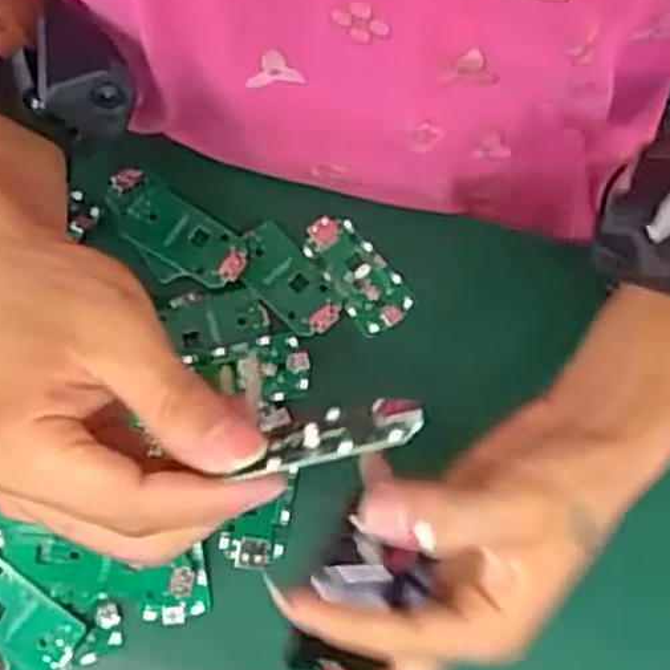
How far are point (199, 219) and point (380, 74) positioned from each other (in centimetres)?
14.6

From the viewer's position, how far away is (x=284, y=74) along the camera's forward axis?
0.348 meters

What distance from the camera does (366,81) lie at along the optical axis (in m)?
0.334

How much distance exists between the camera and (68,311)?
26.7cm

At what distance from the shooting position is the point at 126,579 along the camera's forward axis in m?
0.381

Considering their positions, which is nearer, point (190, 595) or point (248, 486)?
point (248, 486)

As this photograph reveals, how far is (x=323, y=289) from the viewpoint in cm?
43.1

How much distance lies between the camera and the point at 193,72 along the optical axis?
354 mm

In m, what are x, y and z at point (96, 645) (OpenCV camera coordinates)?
(-0.105, 0.137, 0.382)

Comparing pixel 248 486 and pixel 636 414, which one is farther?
pixel 636 414

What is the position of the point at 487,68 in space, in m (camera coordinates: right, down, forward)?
(0.055, -0.095, 0.314)

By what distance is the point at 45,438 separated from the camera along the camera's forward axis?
246mm

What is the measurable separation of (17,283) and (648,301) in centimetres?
23.5

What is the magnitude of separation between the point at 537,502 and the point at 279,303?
0.183m

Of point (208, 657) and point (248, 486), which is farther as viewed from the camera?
point (208, 657)

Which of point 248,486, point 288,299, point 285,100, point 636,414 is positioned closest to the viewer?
point 248,486

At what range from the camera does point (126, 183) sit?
1.471 feet

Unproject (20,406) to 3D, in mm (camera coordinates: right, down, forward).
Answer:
(-89, 21, 250)

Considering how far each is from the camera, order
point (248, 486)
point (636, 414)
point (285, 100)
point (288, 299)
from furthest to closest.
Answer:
point (288, 299) → point (285, 100) → point (636, 414) → point (248, 486)

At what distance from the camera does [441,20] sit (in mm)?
289

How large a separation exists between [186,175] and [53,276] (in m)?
0.186

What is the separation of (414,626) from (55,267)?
165 mm

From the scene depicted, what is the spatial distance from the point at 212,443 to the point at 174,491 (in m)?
0.018
